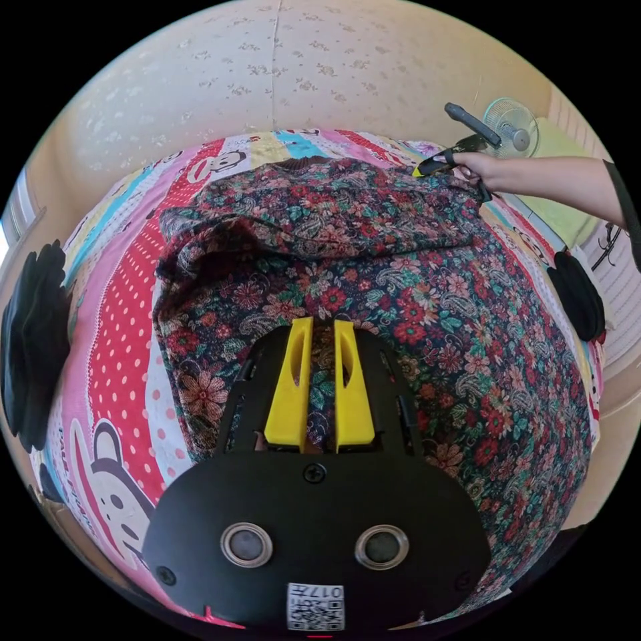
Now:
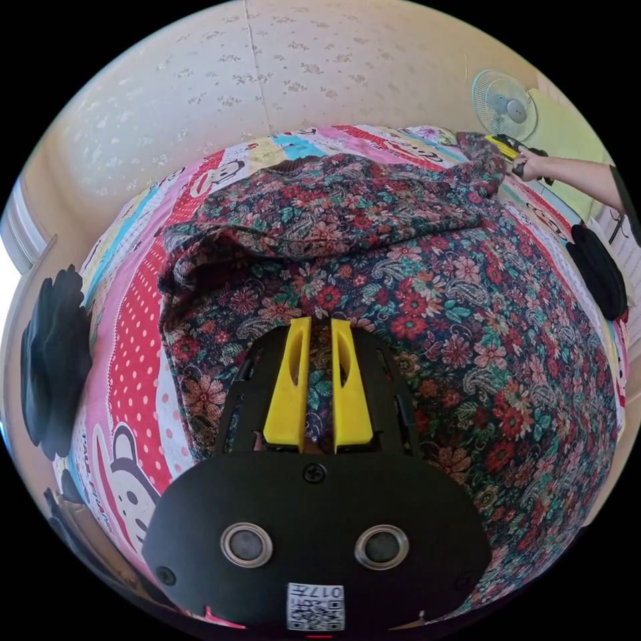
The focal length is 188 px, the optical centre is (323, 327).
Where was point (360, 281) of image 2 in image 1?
[365, 286]
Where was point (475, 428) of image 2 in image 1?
[466, 426]
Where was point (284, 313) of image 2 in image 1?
[288, 311]
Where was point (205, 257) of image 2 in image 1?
[217, 244]
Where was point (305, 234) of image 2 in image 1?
[314, 234]
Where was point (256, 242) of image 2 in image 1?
[272, 235]
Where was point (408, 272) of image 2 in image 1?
[408, 282]
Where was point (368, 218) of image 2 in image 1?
[374, 228]
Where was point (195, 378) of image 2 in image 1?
[193, 374]
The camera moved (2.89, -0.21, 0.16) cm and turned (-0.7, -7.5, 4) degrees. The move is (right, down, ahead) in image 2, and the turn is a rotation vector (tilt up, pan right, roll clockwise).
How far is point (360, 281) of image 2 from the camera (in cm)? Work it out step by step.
In image 1: (365, 286)
Lens distortion: small
Corrected for the turn = (365, 286) rotated by (0.7, 7.5, -4) degrees = (389, 278)
Shift in x = 389 - 360 = 29 px
Pixels from centre = 389 - 323 = 66 px
Depth = (focal length · move right - pixels from centre · move ahead) / shift = (188 · 2.89 - 66 · 0.16) / 29 = (543.32 - 10.56) / 29 = 532.76 / 29 = 18.4 cm
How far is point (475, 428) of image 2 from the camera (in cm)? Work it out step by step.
In image 1: (466, 426)
Lens distortion: too large to triangulate
Estimated depth ≈ 10.4 cm
